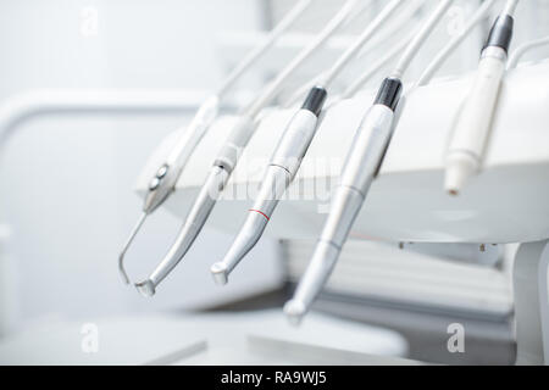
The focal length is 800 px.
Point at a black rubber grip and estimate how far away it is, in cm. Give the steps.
Position in the image: (500, 33)
Edge pixels: (494, 45), (508, 15)
Apparent size = √((508 − 494)² + (45 − 15)²) = 33 px
True size ≈ 2.3 cm
Depth = focal length × true size / apparent size = 800 × 2.3 / 33 = 55.8 cm
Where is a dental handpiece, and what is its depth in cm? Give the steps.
Position in the image: (273, 182)
Edge pixels: (222, 282), (322, 89)
Apparent size = √((322 − 222)² + (282 − 89)²) = 217 px
True size ≈ 15.0 cm
Depth = focal length × true size / apparent size = 800 × 15.0 / 217 = 55.3 cm
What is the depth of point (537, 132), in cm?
48.0
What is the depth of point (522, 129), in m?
0.483
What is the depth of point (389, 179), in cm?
52.8
